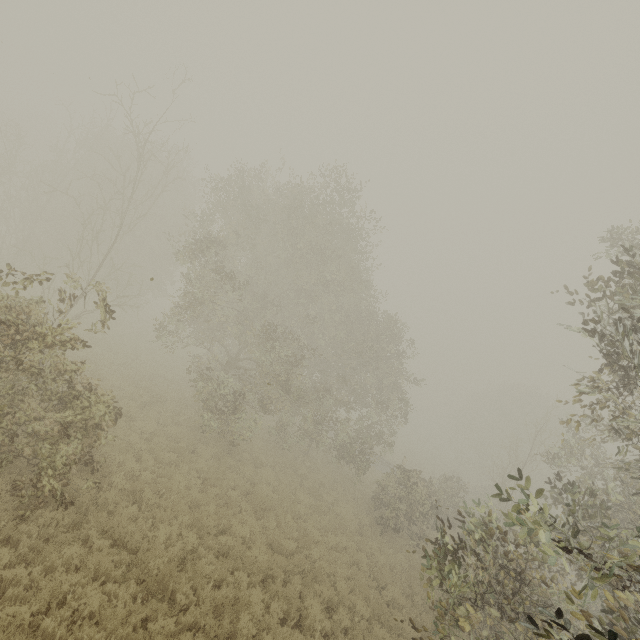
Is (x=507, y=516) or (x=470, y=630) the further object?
(x=470, y=630)

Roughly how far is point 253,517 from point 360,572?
4.70m

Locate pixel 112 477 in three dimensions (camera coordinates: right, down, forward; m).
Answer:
(-6.71, 5.09, 10.35)

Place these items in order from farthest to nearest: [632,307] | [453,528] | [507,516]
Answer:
[453,528], [632,307], [507,516]

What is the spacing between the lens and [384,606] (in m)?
11.3

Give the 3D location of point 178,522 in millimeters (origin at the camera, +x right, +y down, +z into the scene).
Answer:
(-4367, 6249, 9875)

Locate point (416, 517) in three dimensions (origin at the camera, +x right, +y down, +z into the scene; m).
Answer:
(5.04, 10.32, 16.72)

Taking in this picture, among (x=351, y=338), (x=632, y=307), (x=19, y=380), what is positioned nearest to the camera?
(x=632, y=307)

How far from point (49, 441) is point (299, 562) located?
8.37 meters

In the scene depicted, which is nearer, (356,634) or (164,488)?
(356,634)

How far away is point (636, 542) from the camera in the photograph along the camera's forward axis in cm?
486

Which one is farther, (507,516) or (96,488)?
(96,488)

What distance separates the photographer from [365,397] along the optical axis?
2259cm

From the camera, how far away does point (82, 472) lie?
9562 mm

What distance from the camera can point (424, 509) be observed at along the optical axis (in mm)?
17422

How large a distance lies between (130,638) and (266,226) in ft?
65.4

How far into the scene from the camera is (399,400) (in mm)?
20625

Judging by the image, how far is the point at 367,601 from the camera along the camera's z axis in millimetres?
11117

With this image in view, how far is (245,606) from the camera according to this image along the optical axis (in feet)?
26.0

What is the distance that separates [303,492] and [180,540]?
8.29 m
